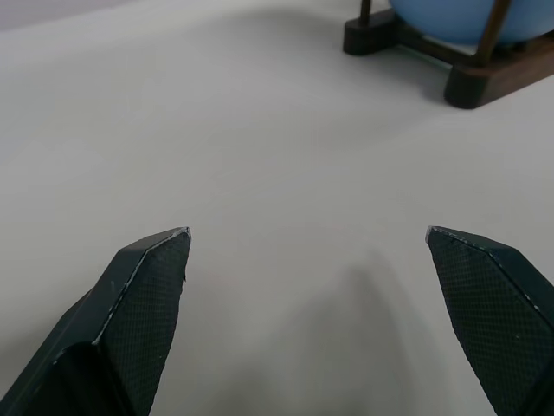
Question: Depth order question: does the spot at pixel x=297, y=383 come after the spot at pixel x=344, y=274 going away from the camera? Reply YES or NO.
Answer: NO

Question: Pick the farther one: the spot at pixel x=515, y=42 or the spot at pixel x=80, y=306.
Answer: the spot at pixel x=515, y=42

Question: which one is more distant the spot at pixel x=518, y=385 or the spot at pixel x=460, y=279
Answer: the spot at pixel x=460, y=279

Question: Determine the distance from the spot at pixel x=373, y=61 to the spot at pixel x=344, y=274. Give it in centimeters.
Answer: about 20.7 cm

Question: How far back from the lens is the spot at pixel x=373, y=61 (centimeters)?
Answer: about 26.9 cm

Question: What's the as-the-crow-flies distance from the spot at pixel x=80, y=306 to the spot at pixel x=460, y=279 (centimeters)?
Answer: about 8.5 cm

